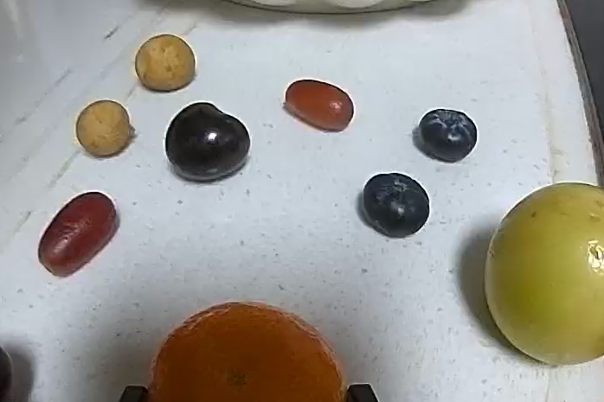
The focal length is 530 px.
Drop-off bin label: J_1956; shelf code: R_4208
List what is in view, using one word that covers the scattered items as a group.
Fruit
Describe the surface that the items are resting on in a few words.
A white, lightly speckled surface
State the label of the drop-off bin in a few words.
J_1956
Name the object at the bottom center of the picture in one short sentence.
It is an orange citrus fruit.
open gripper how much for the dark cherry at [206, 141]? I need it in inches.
about 1.2 inches
